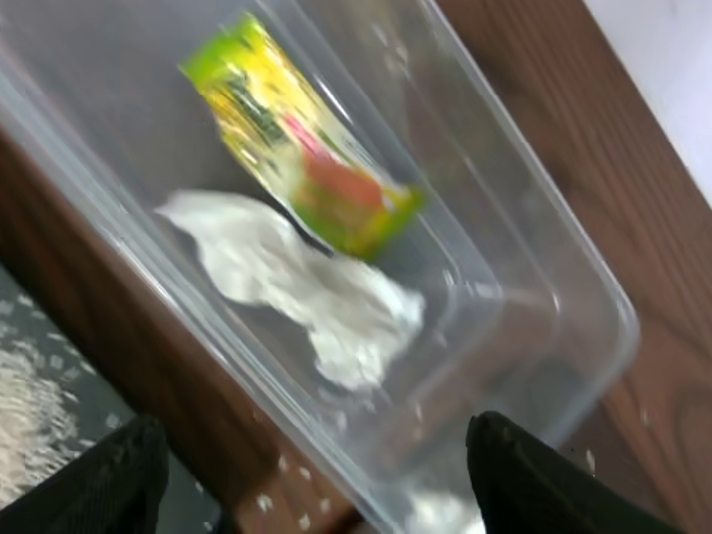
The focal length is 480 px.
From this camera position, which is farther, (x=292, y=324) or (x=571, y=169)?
(x=571, y=169)

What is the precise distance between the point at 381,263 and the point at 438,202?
49 mm

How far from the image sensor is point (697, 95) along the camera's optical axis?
0.310 metres

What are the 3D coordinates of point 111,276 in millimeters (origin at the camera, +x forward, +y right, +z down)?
(228, -121, 5)

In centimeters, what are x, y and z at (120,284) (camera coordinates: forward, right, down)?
(23.0, -11.7, 0.8)

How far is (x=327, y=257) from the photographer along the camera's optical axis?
0.238 m

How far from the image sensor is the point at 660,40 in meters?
0.301

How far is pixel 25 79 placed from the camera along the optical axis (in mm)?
210

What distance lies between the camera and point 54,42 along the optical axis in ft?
0.695

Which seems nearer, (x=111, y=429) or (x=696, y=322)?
(x=111, y=429)

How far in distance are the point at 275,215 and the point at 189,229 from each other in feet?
0.136

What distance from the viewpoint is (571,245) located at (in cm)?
32.0

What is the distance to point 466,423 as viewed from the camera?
0.298 metres

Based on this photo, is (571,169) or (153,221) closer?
(153,221)

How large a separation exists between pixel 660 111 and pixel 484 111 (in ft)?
0.430

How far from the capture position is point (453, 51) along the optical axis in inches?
11.28

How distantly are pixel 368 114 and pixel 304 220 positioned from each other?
2.98 inches
